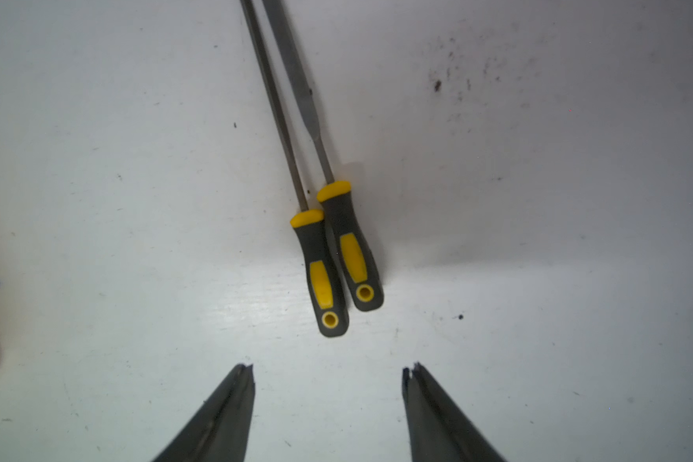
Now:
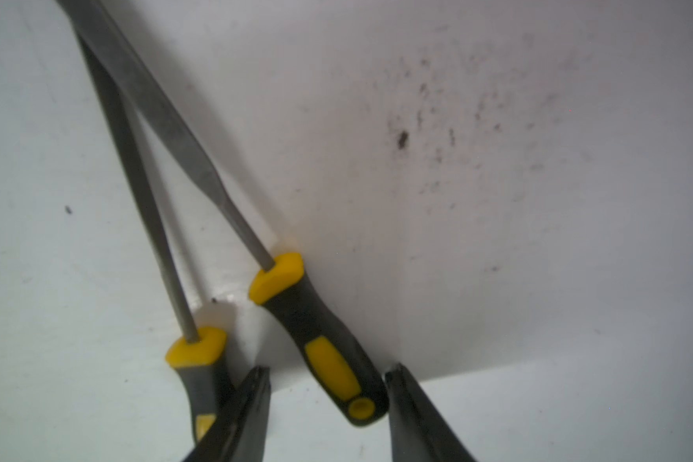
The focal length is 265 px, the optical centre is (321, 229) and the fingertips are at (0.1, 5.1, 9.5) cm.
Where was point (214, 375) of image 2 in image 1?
[320, 233]
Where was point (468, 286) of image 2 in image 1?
[478, 191]
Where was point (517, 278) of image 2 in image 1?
[514, 187]
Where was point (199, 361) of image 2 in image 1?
[312, 220]
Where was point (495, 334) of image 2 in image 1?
[497, 233]
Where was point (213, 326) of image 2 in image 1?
[310, 208]
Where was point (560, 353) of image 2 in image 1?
[548, 255]
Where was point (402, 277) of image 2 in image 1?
[432, 181]
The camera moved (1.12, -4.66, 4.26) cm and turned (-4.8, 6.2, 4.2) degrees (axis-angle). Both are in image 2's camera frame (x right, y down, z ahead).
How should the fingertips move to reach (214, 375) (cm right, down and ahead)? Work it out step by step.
Same point in image 1: (320, 233)
Lens distortion: small
With the camera's turn undone = (320, 233) rotated by (4.8, -6.2, -4.2) degrees = (291, 212)
Shift in y = 212 − 375 = -163 px
Pixels from centre = 212 − 229 = -17 px
Depth = (focal length × move down − pixels from centre × move ahead) ÷ shift = (265 × (-4.66) − (-17) × 4.26) ÷ (-163) = (-1234.9 − (-72.42)) ÷ (-163) = -1162.48 ÷ (-163) = 7.1 cm
Right of the camera ≈ -2.9 cm
Down from the camera ≈ 3.7 cm
Offset = (right, down, depth) − fingertips = (-2.9, 3.7, 7.1) − (0.1, 5.1, 9.5) = (-3.0, -1.4, -2.4) cm
If I closed now, would that point be between the fingertips? no
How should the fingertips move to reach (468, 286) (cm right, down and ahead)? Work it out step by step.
Same point in image 1: (478, 191)
Lens distortion: small
With the camera's turn undone = (478, 191) rotated by (4.8, -6.2, -4.2) degrees = (440, 161)
Shift in y = 161 − 286 = -125 px
Pixels from centre = 161 − 229 = -68 px
Depth = (focal length × move down − pixels from centre × move ahead) ÷ shift = (265 × (-4.66) − (-68) × 4.26) ÷ (-125) = (-1234.9 − (-289.68)) ÷ (-125) = -945.22 ÷ (-125) = 7.6 cm
Right of the camera = (x − centre x) × depth ÷ focal length = (468 − 321) × 7.6 ÷ 265 = 4.2 cm
Down from the camera = (y − centre y) × depth ÷ focal length = (286 − 229) × 7.6 ÷ 265 = 1.6 cm
Offset = (right, down, depth) − fingertips = (4.2, 1.6, 7.6) − (0.1, 5.1, 9.5) = (4.1, -3.5, -1.9) cm
If I closed now, would that point be between the fingertips? no
